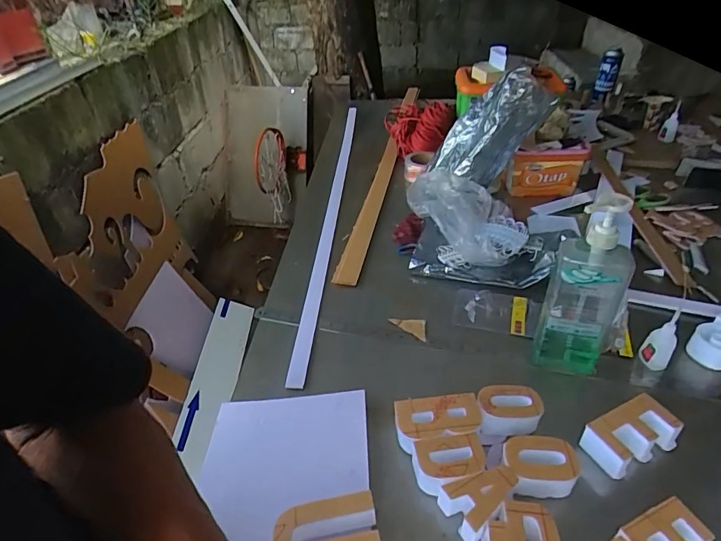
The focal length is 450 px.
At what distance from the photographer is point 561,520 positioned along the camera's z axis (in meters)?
0.556

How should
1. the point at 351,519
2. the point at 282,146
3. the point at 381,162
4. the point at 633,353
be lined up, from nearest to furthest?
the point at 351,519 < the point at 633,353 < the point at 381,162 < the point at 282,146

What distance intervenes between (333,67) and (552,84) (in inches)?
49.34

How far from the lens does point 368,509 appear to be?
1.631ft

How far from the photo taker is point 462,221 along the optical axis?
2.956 ft

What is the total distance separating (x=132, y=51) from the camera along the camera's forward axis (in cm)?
153.6

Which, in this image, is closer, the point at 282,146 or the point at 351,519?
the point at 351,519

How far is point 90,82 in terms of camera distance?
1337 millimetres

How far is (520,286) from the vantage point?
85.6cm

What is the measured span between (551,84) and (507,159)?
41.9 cm

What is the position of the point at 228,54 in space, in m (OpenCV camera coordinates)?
(-0.659, -1.076, 2.252)

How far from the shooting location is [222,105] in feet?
7.369

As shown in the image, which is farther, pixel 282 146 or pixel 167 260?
pixel 282 146

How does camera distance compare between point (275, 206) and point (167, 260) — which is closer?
point (167, 260)

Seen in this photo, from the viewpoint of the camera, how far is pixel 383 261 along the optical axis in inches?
37.84

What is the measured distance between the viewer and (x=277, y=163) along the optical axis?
212.7cm

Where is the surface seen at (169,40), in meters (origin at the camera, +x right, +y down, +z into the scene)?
(-0.760, -0.915, 1.793)

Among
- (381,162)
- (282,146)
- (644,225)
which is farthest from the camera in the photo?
(282,146)

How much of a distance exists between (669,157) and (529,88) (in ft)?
1.831

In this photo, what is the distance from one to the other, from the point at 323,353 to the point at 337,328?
0.074 meters

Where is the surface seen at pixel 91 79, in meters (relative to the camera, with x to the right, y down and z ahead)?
(-0.796, -0.566, 1.337)

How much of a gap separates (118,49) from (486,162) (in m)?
1.269

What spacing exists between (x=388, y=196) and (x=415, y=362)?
60.7 centimetres
